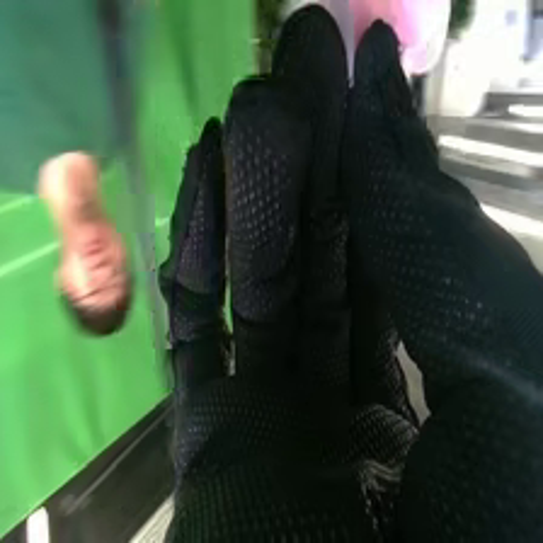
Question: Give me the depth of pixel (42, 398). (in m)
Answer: Depth: 1.04 meters.

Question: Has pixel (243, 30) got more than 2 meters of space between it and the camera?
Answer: no

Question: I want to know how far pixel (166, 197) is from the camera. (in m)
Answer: It's roughly 1.28 meters from the lens.

